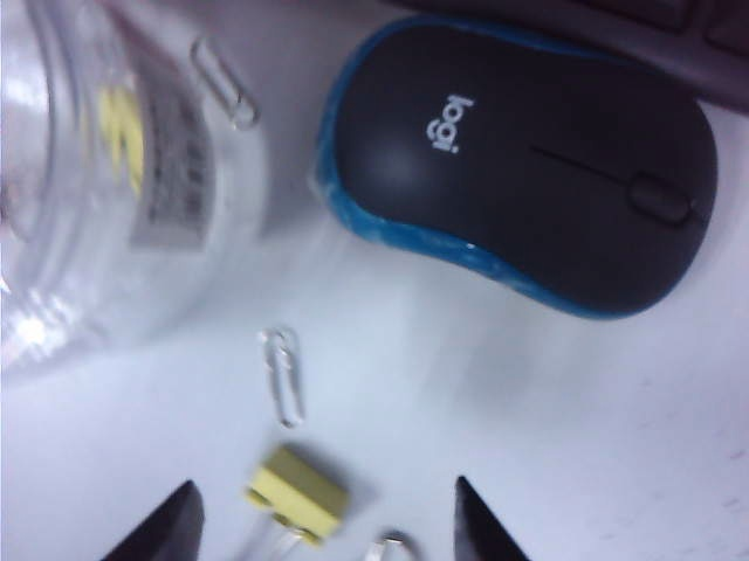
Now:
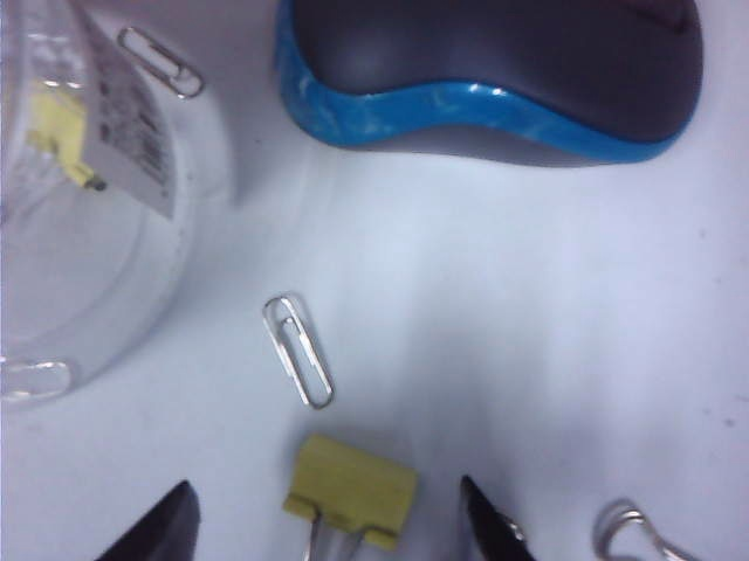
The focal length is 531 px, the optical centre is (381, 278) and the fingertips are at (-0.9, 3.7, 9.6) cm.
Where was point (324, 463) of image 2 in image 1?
[281, 471]
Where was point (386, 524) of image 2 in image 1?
[316, 530]
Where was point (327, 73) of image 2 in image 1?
[351, 187]
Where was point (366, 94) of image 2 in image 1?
[378, 217]
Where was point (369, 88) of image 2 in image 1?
[381, 214]
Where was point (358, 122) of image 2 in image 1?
[368, 230]
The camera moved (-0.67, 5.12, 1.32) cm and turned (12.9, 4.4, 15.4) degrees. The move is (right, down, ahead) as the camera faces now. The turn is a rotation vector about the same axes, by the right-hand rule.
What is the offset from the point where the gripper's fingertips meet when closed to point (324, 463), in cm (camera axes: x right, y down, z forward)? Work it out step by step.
Match in image 1: (281, 471)
Lens distortion: small
Corrected for the turn = (281, 471) rotated by (-12.9, -4.4, -15.4) degrees = (304, 654)
Parallax in y = 654 - 463 = 191 px
Pixels from centre = 654 - 278 = 376 px
Depth = (focal length × move down - pixels from centre × move ahead) / parallax = (531 × 5.12 - 376 × 1.32) / 191 = (2718.72 - 496.32) / 191 = 2222.4 / 191 = 11.6 cm
Right of the camera = (x - centre x) × depth / focal length = (324 - 381) × 11.6 / 531 = -1.2 cm
Down from the camera = (y - centre y) × depth / focal length = (463 - 278) × 11.6 / 531 = 4.0 cm
Offset = (right, down, depth) - fingertips = (-1.2, 4.0, 11.6) - (-0.9, 3.7, 9.6) = (-0.3, 0.3, 2.0) cm
Would the fingertips close on that exact spot? no
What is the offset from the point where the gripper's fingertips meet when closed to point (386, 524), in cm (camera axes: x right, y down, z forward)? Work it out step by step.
Match in image 1: (316, 530)
Lens distortion: small
Corrected for the turn = (316, 530) rotated by (-12.9, -4.4, -15.4) degrees = (360, 715)
Parallax in y = 715 - 524 = 191 px
Pixels from centre = 715 - 278 = 437 px
Depth = (focal length × move down - pixels from centre × move ahead) / parallax = (531 × 5.12 - 437 × 1.32) / 191 = (2718.72 - 576.84) / 191 = 2141.88 / 191 = 11.2 cm
Right of the camera = (x - centre x) × depth / focal length = (386 - 381) × 11.2 / 531 = 0.1 cm
Down from the camera = (y - centre y) × depth / focal length = (524 - 278) × 11.2 / 531 = 5.2 cm
Offset = (right, down, depth) - fingertips = (0.1, 5.2, 11.2) - (-0.9, 3.7, 9.6) = (1.0, 1.5, 1.6) cm
Would the fingertips close on that exact spot? no
